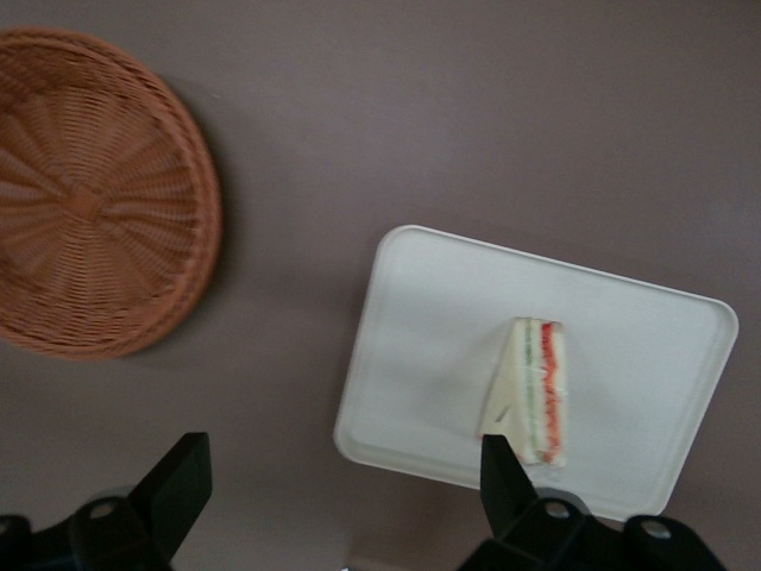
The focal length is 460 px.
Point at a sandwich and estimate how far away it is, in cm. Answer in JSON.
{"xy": [538, 390], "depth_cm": 43.7}
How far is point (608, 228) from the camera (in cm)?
46.2
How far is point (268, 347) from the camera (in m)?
0.493
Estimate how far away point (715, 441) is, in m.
0.505
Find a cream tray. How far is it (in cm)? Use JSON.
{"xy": [428, 358], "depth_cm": 49.1}
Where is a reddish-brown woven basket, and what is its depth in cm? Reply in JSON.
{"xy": [83, 202], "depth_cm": 45.3}
